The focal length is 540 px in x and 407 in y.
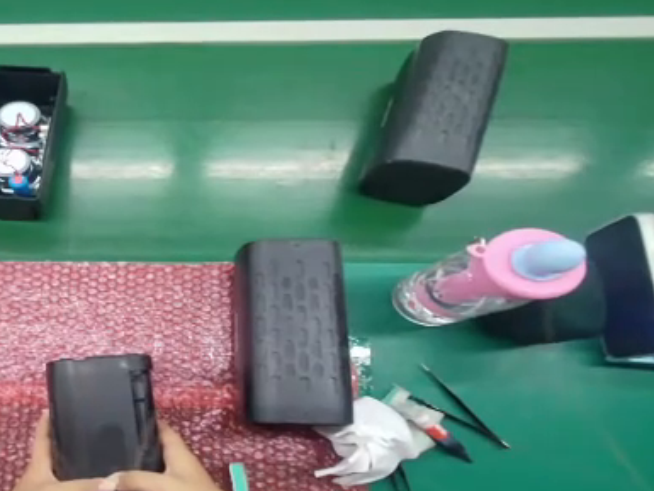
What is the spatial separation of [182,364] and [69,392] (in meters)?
0.15

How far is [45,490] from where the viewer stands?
34.4 cm

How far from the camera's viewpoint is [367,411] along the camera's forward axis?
0.54 metres

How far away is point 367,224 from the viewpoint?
2.330 ft

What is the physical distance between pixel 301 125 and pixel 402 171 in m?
0.16

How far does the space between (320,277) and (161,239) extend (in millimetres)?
211

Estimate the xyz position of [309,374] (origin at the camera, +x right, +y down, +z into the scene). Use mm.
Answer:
(-11, 144, 471)

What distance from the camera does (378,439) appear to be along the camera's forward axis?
0.51m

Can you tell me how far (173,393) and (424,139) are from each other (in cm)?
42.4

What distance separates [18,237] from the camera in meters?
0.57

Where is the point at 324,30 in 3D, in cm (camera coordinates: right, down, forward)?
(-1.5, -34.5, 76.8)

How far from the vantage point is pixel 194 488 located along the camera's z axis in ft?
1.25

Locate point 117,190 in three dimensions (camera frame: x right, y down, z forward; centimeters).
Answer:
(-23.9, -9.3, 62.1)

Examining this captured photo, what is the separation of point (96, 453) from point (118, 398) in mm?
62

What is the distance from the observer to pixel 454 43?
2.348ft

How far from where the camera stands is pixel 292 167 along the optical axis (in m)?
0.71

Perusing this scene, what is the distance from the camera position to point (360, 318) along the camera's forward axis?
25.09 inches
